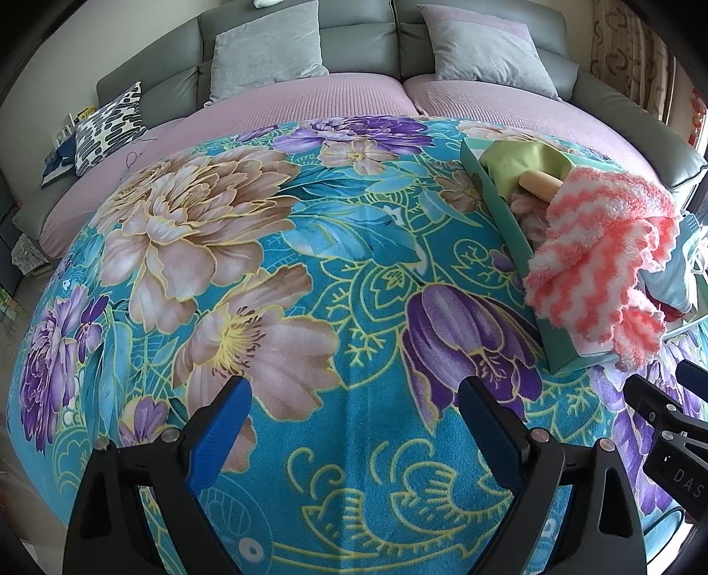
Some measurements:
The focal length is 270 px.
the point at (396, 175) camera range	23.3 centimetres
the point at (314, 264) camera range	18.1 centimetres
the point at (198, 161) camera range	30.9 centimetres
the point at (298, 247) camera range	19.1 centimetres
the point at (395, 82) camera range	61.4 centimetres
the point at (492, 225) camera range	18.9 centimetres
